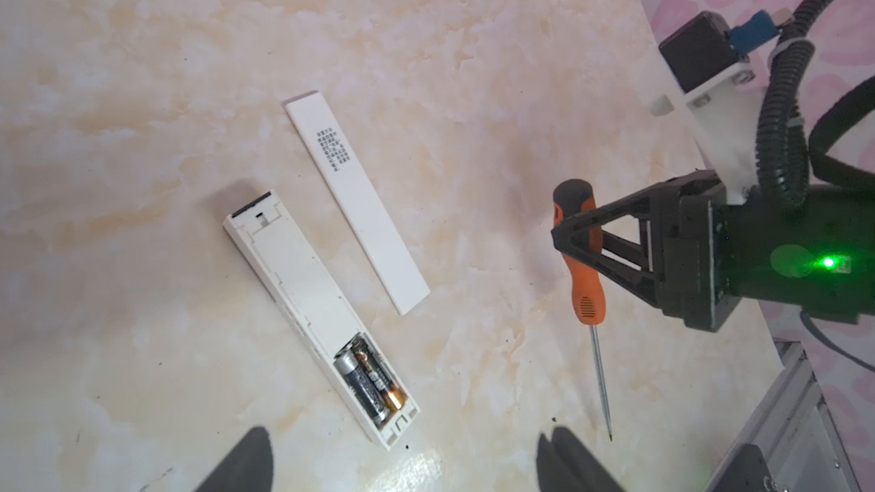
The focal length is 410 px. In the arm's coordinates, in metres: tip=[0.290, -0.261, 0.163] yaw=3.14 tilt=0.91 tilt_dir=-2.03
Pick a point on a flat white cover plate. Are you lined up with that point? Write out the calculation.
Flat white cover plate: at (355, 194)
Spot straight below the gripper: (260, 403)
Offset right in the image ≈ 0.049 m
Offset up in the image ≈ 0.120 m
Image right, in the arm's axes = (cos(yaw), sin(yaw)) = (cos(3.14), sin(3.14)) = (-1.000, 0.002)
Image up, in the arm's axes = (-sin(yaw), cos(yaw)) = (-0.002, -1.000)
Move = offset right × image right + offset up × image up = 0.049 × (-1.000, 0.002) + 0.120 × (-0.002, -1.000) = (-0.049, -0.120) m
Goal = tip + move = (0.290, -0.261) + (-0.049, -0.120) = (0.241, -0.381) m
Length of the move = √((-0.049)² + (-0.120)²) = 0.130 m
Lined up (within 0.02 m)? 0.130 ≥ 0.02, so no
